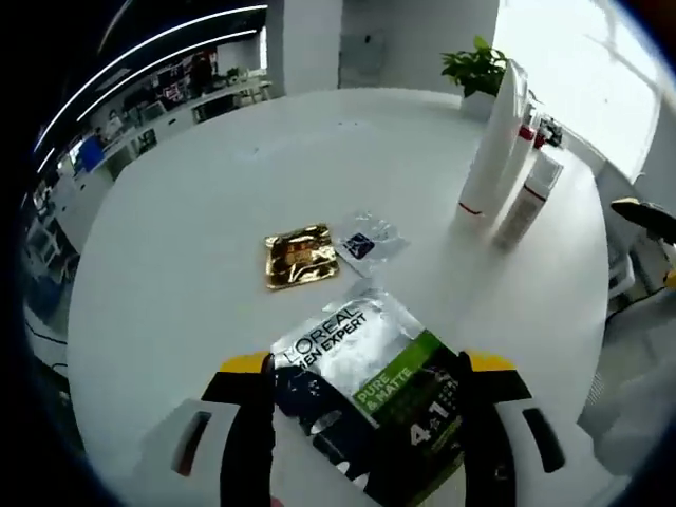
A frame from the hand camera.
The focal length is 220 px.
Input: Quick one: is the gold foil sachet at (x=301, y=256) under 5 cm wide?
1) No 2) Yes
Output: 1)
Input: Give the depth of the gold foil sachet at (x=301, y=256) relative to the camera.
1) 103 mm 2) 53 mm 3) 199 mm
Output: 3)
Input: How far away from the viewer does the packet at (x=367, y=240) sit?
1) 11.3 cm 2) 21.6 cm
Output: 2)
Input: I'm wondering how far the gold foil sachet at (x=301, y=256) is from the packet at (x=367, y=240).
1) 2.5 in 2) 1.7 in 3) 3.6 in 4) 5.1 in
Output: 1)
